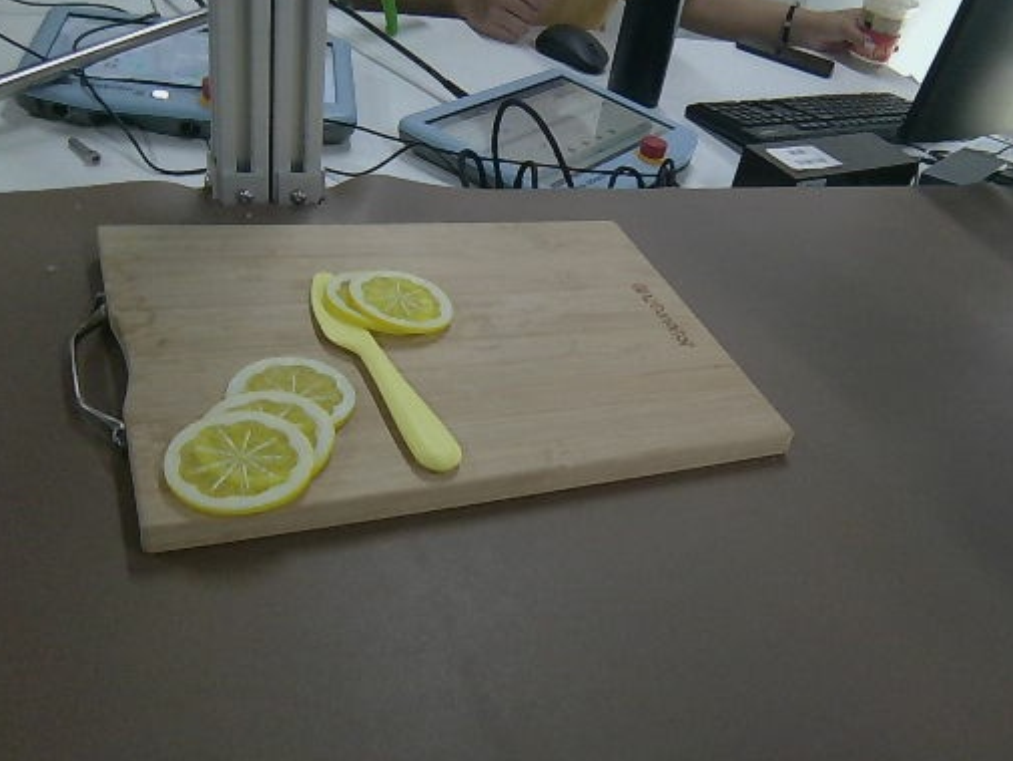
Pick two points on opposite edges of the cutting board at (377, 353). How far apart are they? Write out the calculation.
Physical size ≈ 32.1 cm
Endpoints: (127, 390), (687, 308)
Apparent size = √((687 − 127)² + (390 − 308)²) = 566 px
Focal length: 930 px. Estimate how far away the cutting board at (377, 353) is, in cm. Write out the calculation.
Depth = focal length × physical size / apparent size = 930 × 32.1 / 566 = 52.7 cm
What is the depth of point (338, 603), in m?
0.380
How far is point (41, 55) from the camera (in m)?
0.864
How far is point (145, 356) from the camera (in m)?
0.441
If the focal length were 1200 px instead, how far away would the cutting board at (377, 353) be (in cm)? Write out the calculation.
Depth = focal length × physical size / apparent size = 1200 × 32.1 / 566 = 68.1 cm
